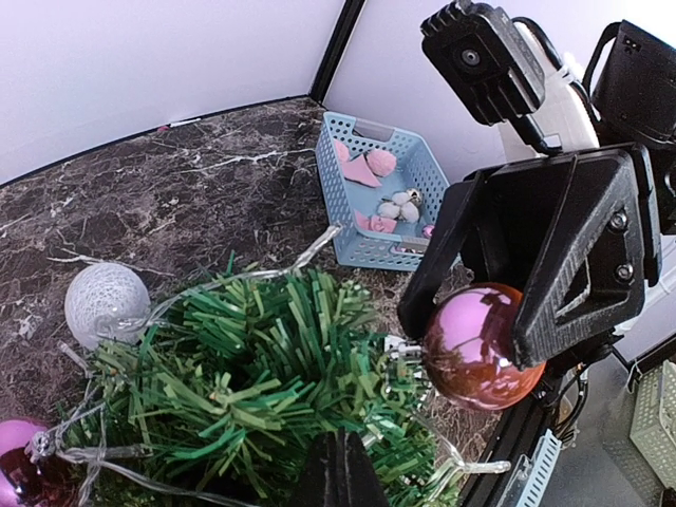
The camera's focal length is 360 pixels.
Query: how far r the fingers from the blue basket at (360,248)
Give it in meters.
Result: 0.387
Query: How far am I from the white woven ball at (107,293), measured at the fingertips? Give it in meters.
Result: 0.135
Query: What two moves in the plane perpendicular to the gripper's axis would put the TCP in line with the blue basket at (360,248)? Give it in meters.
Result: 0.036 to the right; 0.097 down
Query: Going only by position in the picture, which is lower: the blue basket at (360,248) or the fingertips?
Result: the fingertips
